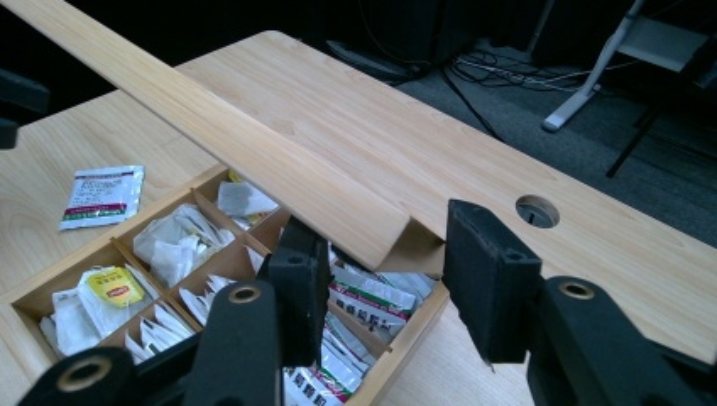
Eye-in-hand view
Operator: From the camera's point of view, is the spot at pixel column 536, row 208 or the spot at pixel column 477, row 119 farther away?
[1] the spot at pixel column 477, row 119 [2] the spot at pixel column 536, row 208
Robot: [1] the spot at pixel column 477, row 119
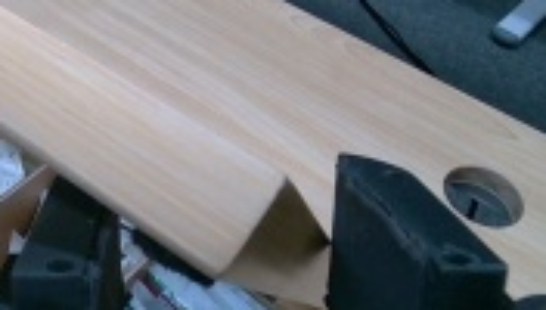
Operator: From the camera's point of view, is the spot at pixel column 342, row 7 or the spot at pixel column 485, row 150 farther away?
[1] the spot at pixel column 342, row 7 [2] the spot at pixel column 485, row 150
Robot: [1] the spot at pixel column 342, row 7
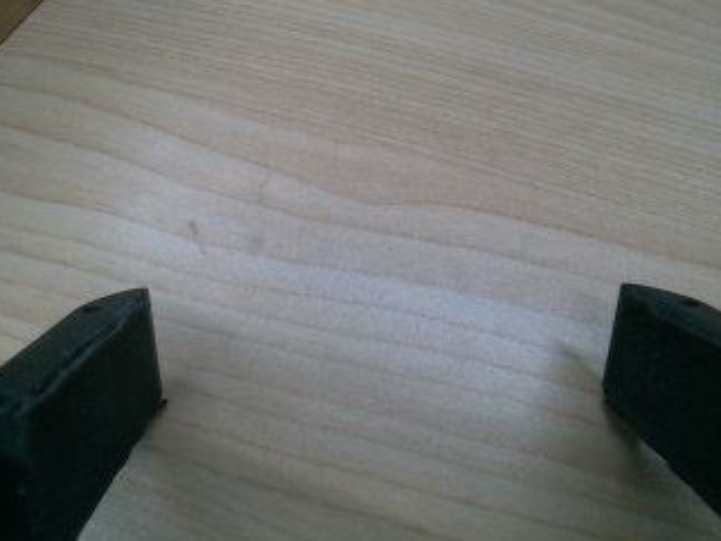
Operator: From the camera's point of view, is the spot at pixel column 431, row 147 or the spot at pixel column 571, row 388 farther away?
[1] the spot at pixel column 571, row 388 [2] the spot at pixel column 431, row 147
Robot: [2] the spot at pixel column 431, row 147
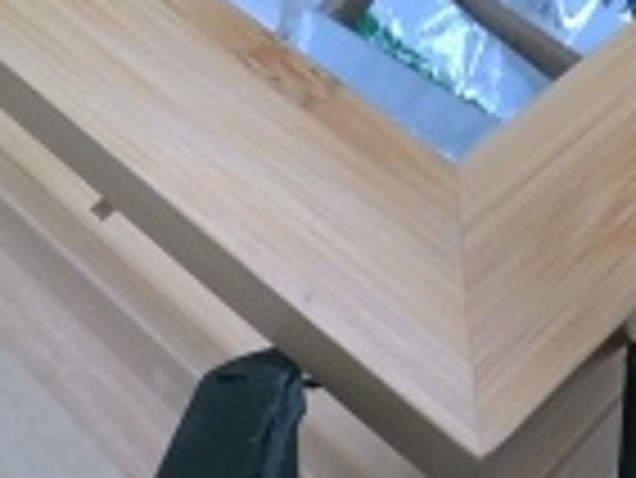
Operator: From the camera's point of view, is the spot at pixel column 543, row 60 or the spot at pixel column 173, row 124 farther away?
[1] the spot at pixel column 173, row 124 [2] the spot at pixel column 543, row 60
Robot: [2] the spot at pixel column 543, row 60
